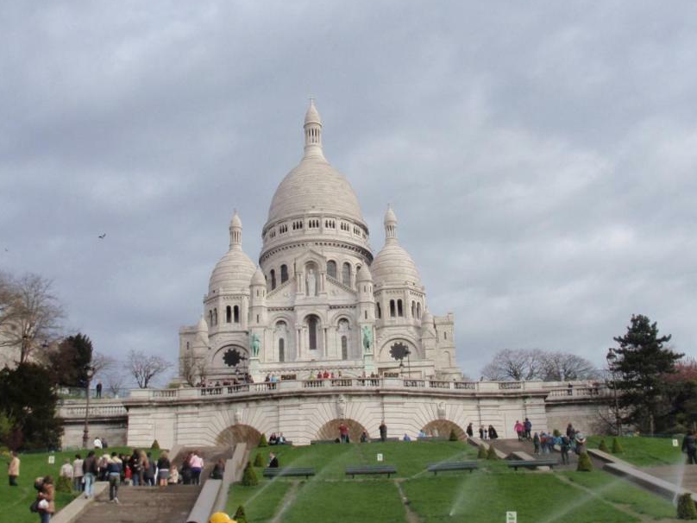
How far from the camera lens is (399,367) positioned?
75622 mm

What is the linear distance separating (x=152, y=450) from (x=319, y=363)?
119 ft

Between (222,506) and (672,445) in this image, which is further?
(672,445)

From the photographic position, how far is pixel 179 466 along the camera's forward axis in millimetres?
36041

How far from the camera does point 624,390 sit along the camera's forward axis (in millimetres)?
53069

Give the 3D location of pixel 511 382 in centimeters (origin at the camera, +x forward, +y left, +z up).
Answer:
(5330, -932, -695)

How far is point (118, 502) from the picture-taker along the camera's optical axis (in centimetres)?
2542

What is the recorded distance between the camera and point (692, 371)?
223ft

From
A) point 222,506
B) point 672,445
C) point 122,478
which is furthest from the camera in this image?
point 672,445

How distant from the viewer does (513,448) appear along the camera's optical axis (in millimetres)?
38932

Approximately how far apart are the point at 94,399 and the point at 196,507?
37.2m

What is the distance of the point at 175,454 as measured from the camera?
1659 inches

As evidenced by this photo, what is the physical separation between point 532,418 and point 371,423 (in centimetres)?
989

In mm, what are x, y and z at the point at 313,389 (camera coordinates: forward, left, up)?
(48222, 1790, -6602)

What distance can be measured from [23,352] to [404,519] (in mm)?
43215

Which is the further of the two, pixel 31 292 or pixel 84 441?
pixel 31 292

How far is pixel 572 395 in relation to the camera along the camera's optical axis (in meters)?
54.7

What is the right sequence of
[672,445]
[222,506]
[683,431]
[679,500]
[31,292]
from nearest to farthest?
1. [679,500]
2. [222,506]
3. [672,445]
4. [683,431]
5. [31,292]

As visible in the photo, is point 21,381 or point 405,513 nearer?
point 405,513

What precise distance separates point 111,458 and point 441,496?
405 inches

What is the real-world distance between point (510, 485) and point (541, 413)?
1061 inches

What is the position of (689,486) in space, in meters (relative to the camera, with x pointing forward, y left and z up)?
(25.08, -9.23, -6.08)

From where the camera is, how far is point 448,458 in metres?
33.8
